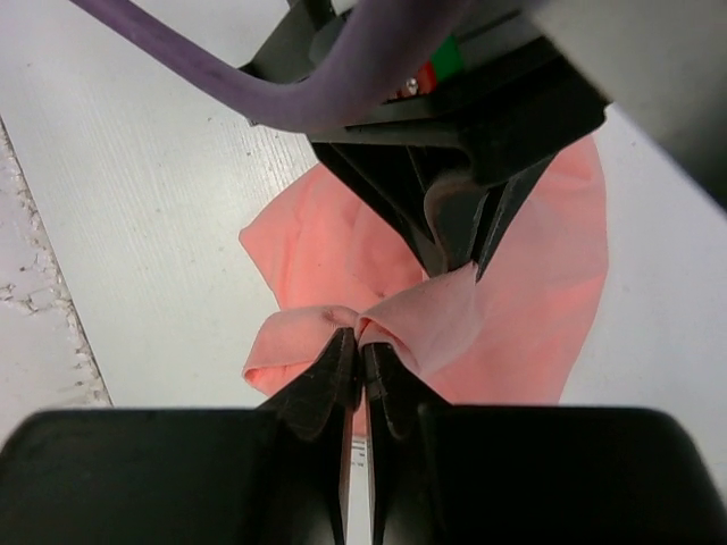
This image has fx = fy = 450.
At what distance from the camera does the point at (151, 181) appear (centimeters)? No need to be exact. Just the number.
35

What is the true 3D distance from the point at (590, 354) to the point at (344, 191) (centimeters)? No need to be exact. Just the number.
21

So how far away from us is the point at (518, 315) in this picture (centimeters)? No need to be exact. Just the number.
32

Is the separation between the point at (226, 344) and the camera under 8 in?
Nope.

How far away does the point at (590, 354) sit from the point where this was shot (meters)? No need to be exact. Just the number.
0.32

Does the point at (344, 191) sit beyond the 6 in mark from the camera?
Yep.

